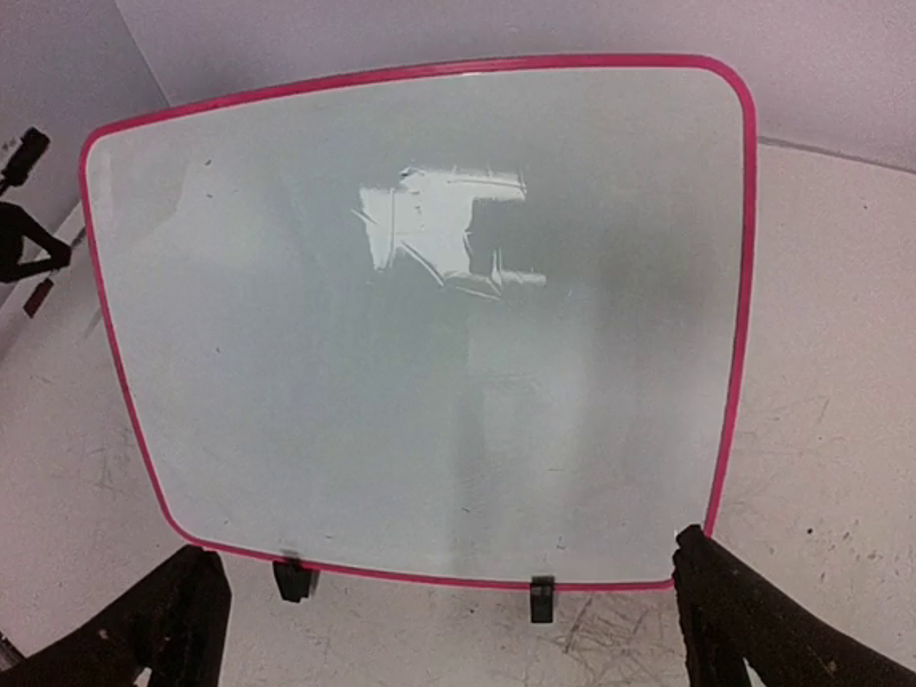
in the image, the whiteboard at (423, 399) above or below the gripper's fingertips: Above.
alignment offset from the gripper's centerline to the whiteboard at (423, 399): Left by 0.5 in, down by 2.8 in.
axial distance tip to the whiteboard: 6.2 in.
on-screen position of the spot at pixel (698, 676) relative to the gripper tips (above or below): Below.
